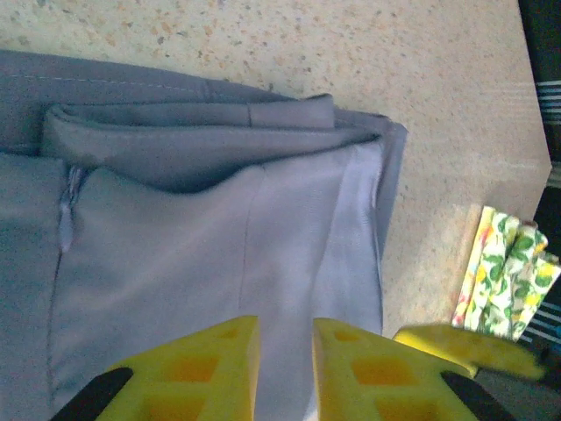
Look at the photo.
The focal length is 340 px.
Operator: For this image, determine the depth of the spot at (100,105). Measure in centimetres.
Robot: Somewhere near 12 cm.
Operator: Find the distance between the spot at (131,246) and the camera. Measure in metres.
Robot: Roughly 0.12 m.
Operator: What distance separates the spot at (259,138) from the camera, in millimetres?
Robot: Depth: 146 mm.
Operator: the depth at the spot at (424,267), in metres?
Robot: Roughly 0.36 m.
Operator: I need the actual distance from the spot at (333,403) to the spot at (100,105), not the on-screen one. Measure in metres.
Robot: My estimate is 0.12 m.
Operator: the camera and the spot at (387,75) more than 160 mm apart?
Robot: Yes.
